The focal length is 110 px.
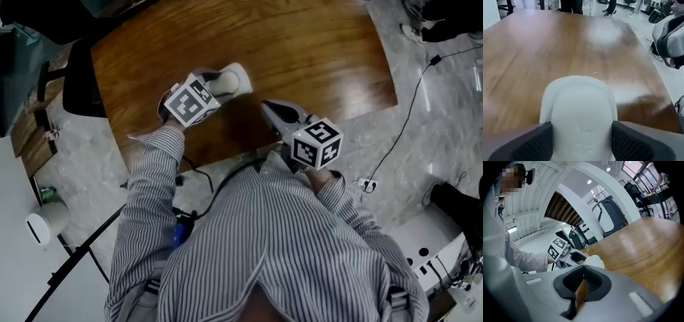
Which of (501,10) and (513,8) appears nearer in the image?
(513,8)

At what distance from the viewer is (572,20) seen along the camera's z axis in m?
0.440

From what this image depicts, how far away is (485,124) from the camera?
0.135 metres

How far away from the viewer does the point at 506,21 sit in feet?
1.238

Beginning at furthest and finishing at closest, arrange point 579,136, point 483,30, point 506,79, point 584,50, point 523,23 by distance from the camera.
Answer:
1. point 483,30
2. point 523,23
3. point 584,50
4. point 506,79
5. point 579,136

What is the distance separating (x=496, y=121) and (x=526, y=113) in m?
0.051

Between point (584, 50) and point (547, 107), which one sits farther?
point (584, 50)

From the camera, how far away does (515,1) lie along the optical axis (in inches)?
42.25

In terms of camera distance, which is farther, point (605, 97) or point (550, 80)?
point (550, 80)

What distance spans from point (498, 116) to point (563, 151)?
0.435ft

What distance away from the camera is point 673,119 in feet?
0.622

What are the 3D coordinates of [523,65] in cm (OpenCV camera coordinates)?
(-13.6, -3.2, 22.9)

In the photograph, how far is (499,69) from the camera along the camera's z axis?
0.209m

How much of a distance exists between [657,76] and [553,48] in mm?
295

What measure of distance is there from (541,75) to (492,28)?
352 mm

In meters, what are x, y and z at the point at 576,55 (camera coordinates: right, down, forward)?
(-0.017, -0.066, 0.281)

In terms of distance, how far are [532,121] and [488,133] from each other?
7.4 centimetres

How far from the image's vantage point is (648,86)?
242 mm

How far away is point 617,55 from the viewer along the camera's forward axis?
0.306m

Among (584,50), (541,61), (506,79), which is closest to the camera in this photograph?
(506,79)

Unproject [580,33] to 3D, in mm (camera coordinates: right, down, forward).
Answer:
(-10, -166, 366)

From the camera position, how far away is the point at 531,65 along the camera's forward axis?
233 mm

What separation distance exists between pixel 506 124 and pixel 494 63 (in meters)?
0.163
